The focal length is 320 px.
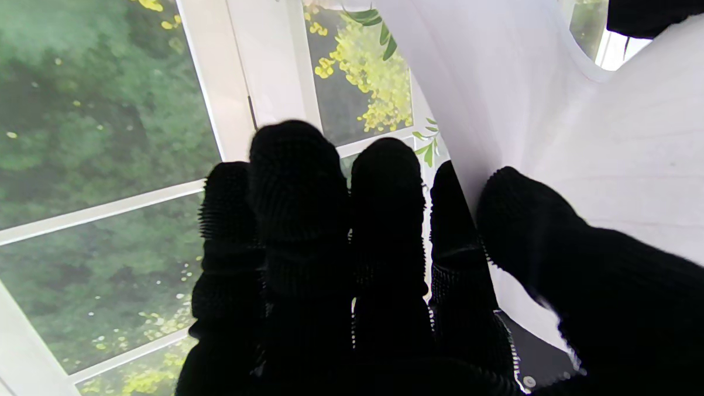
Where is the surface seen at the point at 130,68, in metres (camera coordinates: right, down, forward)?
(-0.205, -0.120, 0.301)

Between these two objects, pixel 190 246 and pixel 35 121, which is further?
pixel 190 246

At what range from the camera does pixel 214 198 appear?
9.2 cm

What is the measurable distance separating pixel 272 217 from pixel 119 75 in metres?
0.326

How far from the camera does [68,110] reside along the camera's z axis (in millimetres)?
287

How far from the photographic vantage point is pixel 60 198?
301mm

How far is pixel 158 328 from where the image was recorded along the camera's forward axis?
0.388 metres

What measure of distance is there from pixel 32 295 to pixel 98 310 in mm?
57

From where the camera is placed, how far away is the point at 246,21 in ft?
1.160

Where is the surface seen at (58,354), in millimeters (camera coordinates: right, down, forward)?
(-312, 167, 346)

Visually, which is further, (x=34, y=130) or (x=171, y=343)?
(x=171, y=343)

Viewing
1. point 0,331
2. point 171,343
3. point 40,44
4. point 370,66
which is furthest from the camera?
point 370,66

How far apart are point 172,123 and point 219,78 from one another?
0.069 meters

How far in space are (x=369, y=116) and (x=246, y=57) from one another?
192mm

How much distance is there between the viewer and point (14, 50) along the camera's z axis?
10.20 inches

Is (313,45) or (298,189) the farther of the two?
(313,45)

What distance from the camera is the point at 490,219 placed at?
8.2 centimetres

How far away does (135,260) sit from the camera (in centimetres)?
35.1

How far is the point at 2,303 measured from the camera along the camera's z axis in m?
0.306

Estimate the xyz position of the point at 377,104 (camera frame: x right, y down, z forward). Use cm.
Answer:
(3.9, -14.2, 48.8)

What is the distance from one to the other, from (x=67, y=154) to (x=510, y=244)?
37.1cm

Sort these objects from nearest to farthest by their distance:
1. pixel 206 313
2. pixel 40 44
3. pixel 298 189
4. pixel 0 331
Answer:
1. pixel 298 189
2. pixel 206 313
3. pixel 40 44
4. pixel 0 331

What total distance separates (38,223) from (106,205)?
53mm
